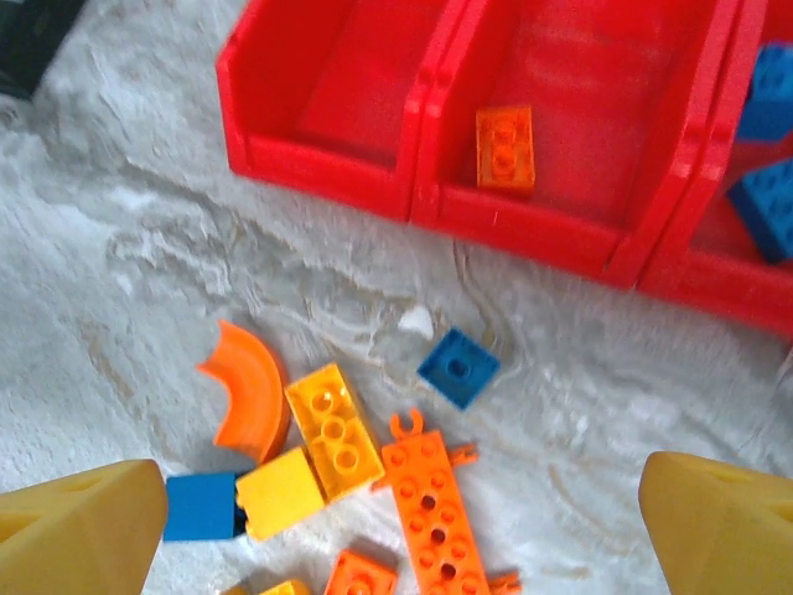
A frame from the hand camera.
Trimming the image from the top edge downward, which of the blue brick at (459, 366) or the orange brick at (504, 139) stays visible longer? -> the blue brick
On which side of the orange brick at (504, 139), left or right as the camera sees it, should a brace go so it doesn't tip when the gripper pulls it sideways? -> left
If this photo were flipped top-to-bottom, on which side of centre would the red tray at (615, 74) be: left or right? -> right
